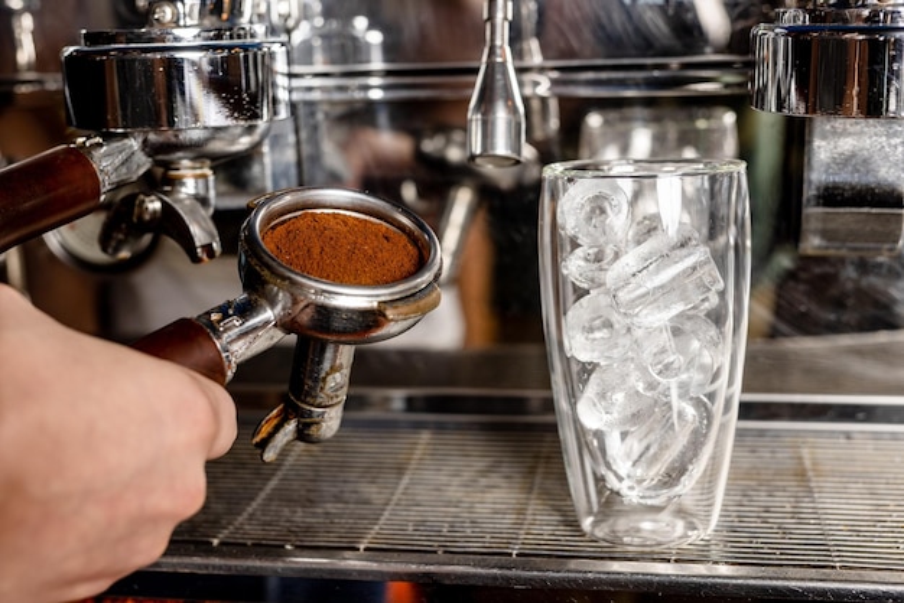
Could you tell me the width of the ice cube seen at (665, 277)?
Answer:
~1.2 inches.
Could you tell me the width of the glass filled with ice?
Answer:
~3.0 inches.
What's the distance to the ground coffee in portafilter from the camera position?
Answer:
~25.3 inches.
Give me the range from the camera to the ice cube seen at (665, 277).
Answer:
~26.9 inches.
Which is the longer object end to end, the glass filled with ice or the glass rim seen at (643, 168)?
Answer:
The glass filled with ice.
how big is the ground coffee in portafilter lengthwise
Answer:
~2.3 inches.
